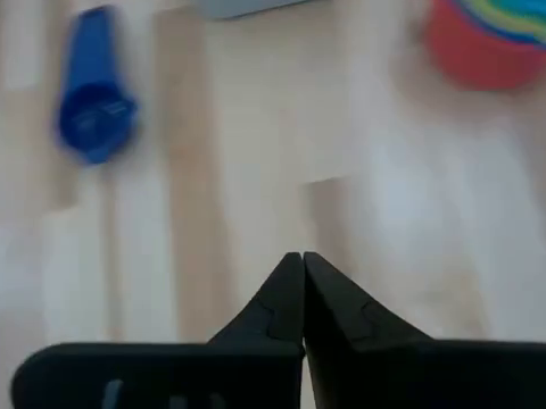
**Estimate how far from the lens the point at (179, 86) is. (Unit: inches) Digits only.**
10.2

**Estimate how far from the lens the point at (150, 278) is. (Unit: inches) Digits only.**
9.2

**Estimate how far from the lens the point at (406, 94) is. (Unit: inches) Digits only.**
9.4

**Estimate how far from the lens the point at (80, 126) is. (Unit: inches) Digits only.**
9.8

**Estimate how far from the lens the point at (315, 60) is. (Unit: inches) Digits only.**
9.9

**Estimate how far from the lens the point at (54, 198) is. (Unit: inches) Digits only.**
9.9

